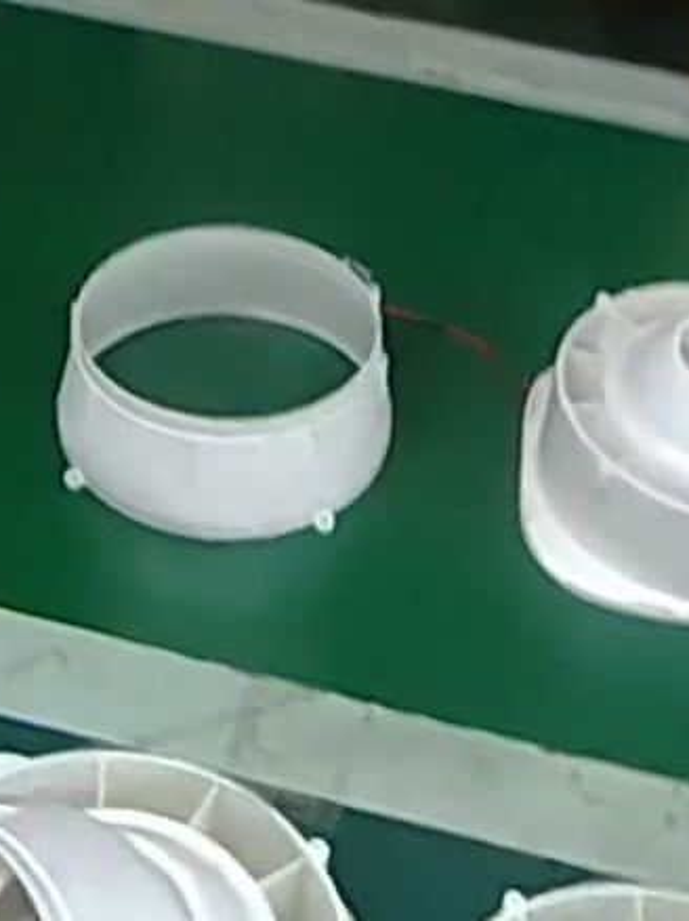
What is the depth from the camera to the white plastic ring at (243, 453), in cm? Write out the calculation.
Edge pixels: (54, 401), (391, 399)
True size across the view ≈ 12.5 cm
Size in the image = sqrt((391 - 54)^2 + (401 - 399)^2) = 337 px
Focal length ≈ 1520 px
Distance = focal length * true size / size in the image = 1520 * 12.5 / 337 = 56.4 cm
